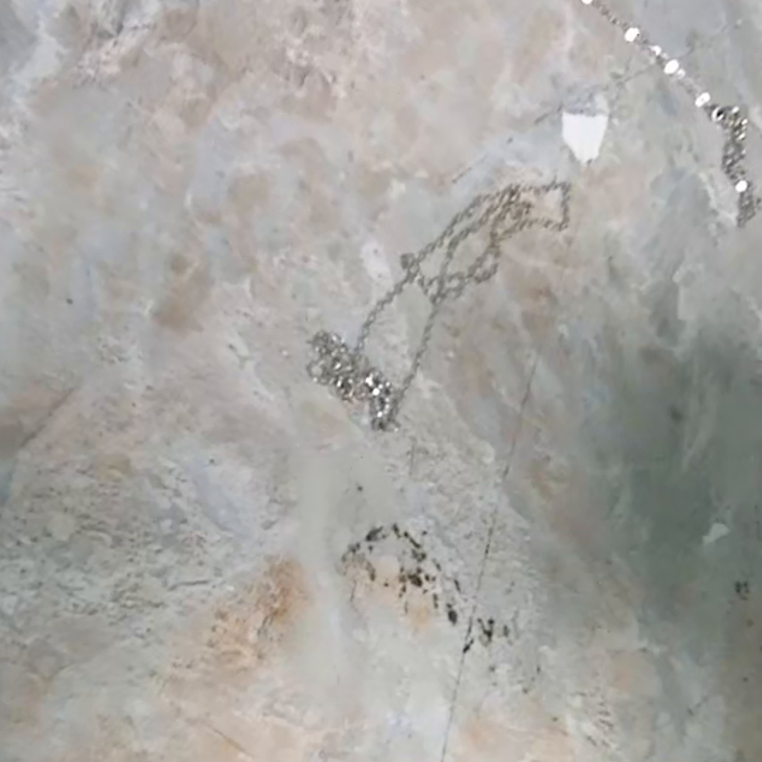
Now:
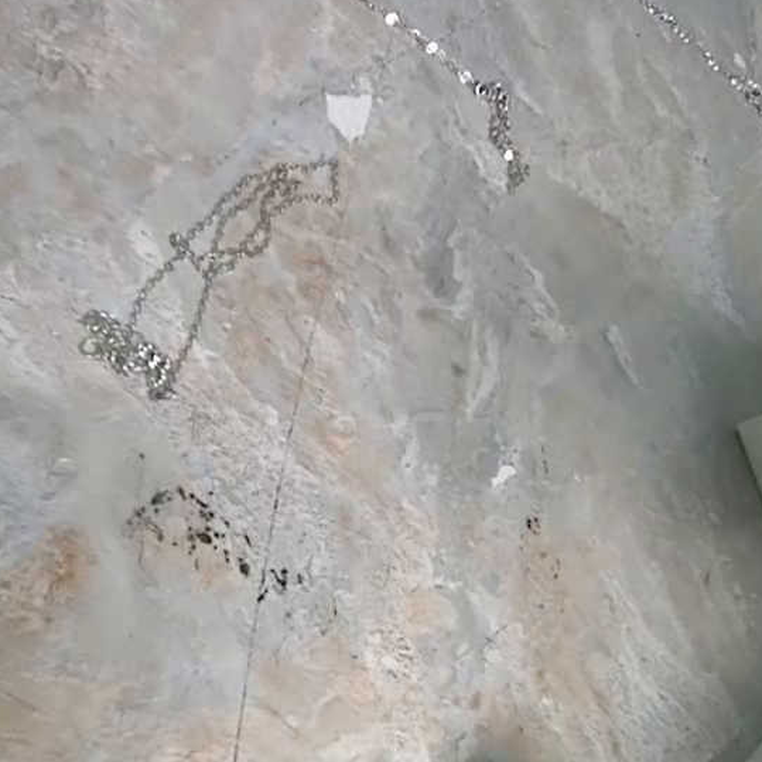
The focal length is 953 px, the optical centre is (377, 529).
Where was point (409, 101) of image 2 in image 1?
[644, 123]
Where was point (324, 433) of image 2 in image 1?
[539, 476]
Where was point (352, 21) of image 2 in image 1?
[593, 36]
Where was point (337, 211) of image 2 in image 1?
[566, 238]
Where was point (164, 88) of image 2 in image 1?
[405, 99]
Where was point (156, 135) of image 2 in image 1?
[394, 148]
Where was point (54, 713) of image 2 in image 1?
[260, 755]
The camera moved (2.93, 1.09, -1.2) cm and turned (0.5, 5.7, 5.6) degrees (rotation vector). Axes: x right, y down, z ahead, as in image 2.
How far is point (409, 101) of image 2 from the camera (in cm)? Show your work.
In image 1: (644, 123)
Lens distortion: small, but non-square pixels can throw off triangulation
Estimated depth ≈ 30.1 cm
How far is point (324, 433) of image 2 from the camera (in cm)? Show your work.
In image 1: (539, 476)
Lens distortion: small
Corrected for the turn = (539, 476) rotated by (-0.5, -5.7, -5.6) degrees = (437, 474)
Shift in x = 437 - 324 = 113 px
Pixels from centre = 437 - 377 = 60 px
Depth = (focal length * move right - pixels from centre * move ahead) / shift = (953 * 2.93 - 60 * (-1.2)) / 113 = (2792.29 - (-72)) / 113 = 2864.29 / 113 = 25.3 cm
